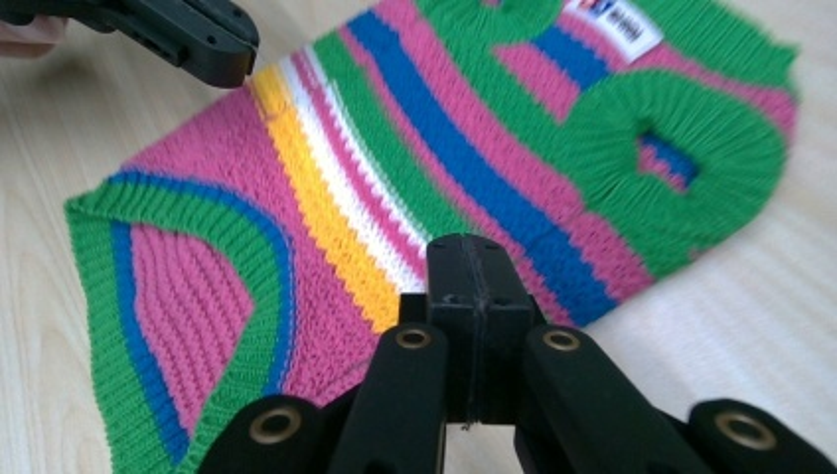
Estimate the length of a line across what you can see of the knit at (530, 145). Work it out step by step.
Physical size: about 27.5 cm
Edge pixels: (88, 310), (788, 49)
Size in pixels = sqrt((788 - 88)^2 + (310 - 49)^2) = 747 px
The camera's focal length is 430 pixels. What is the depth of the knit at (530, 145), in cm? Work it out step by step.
Distance = focal length * physical size / size in pixels = 430 * 27.5 / 747 = 15.8 cm
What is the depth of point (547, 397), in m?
0.06
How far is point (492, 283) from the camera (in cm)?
8.5
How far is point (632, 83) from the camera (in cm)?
14.9
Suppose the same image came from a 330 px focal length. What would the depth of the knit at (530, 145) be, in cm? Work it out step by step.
Distance = focal length * physical size / size in pixels = 330 * 27.5 / 747 = 12.1 cm
